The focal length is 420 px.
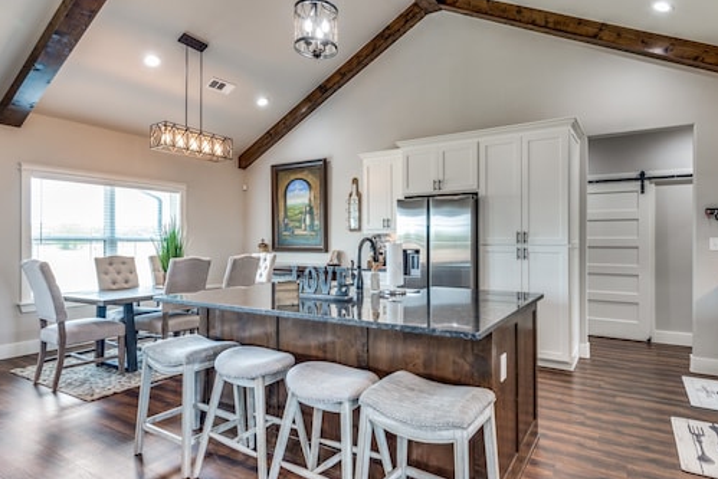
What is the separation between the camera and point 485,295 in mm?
2644

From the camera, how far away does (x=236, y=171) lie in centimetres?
740

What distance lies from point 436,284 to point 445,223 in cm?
67

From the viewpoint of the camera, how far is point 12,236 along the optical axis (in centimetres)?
501

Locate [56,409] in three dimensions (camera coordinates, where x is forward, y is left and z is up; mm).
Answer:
(3378, 2312, -1317)

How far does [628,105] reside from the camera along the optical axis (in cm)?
413

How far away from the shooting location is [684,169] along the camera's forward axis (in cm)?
472

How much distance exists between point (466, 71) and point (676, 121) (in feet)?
7.57

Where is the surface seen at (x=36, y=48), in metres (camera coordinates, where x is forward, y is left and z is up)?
(4.21, 2.96, 1.76)

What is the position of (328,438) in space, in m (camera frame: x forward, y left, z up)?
(2.38, 0.17, -1.14)

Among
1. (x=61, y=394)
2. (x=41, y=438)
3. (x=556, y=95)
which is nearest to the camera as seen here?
(x=41, y=438)

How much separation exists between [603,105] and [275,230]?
4.99 meters

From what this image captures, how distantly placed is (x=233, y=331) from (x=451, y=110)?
3797 millimetres

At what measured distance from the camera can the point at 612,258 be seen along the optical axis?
5169 millimetres

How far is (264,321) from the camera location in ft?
8.75

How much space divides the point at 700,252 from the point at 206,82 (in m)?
5.87

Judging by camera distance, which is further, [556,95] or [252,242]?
[252,242]

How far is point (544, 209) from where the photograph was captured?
4.01m

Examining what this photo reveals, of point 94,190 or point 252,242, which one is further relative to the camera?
point 252,242

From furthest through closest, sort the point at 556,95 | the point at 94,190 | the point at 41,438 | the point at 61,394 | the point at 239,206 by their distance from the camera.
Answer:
the point at 239,206, the point at 94,190, the point at 556,95, the point at 61,394, the point at 41,438

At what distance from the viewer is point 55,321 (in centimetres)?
398

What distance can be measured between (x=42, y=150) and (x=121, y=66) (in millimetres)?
1402

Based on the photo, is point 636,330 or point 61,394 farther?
point 636,330
